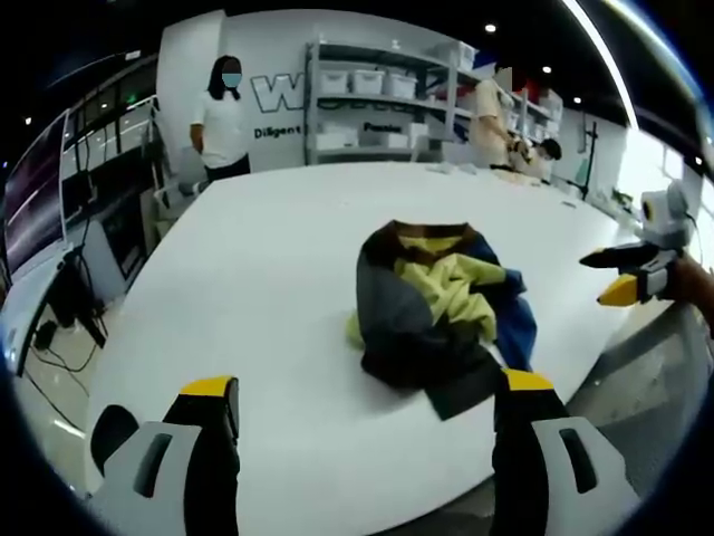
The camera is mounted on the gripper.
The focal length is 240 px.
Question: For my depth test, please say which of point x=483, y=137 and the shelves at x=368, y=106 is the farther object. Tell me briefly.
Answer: The more distant is the shelves at x=368, y=106.

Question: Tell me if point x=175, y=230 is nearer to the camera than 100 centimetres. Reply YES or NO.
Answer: YES

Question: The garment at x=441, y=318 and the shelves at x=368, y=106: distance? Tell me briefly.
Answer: I'd say 291.6 centimetres.

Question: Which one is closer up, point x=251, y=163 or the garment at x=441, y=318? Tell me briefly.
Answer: The garment at x=441, y=318 is closest.

